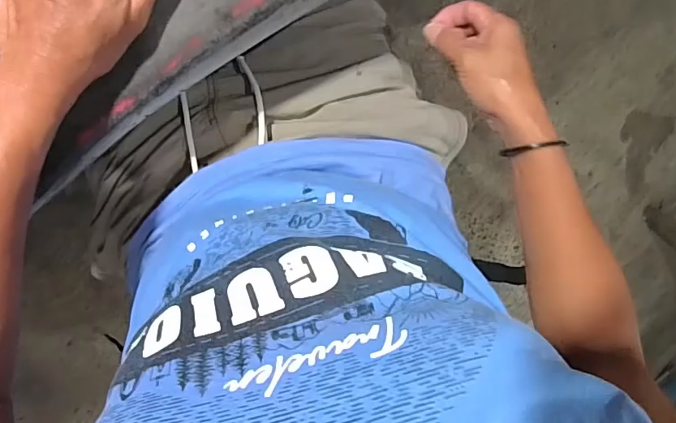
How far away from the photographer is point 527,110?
1.216 feet

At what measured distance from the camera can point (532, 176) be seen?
383mm

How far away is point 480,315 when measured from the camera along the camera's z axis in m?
0.231

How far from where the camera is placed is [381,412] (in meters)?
0.190

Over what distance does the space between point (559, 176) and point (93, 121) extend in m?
0.348

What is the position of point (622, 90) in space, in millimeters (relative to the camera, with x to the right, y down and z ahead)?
(879, -368, 1322)

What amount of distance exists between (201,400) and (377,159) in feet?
0.905

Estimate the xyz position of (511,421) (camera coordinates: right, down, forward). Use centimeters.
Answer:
(7.1, 8.5, 18.1)

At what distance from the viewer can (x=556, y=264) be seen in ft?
1.218

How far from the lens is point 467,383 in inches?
7.70

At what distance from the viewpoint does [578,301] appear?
1.167 ft

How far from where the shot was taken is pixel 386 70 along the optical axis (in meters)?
0.448

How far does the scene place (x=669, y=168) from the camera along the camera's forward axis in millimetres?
1499

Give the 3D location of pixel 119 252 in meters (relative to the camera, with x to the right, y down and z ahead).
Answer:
(-0.211, 0.040, 0.449)
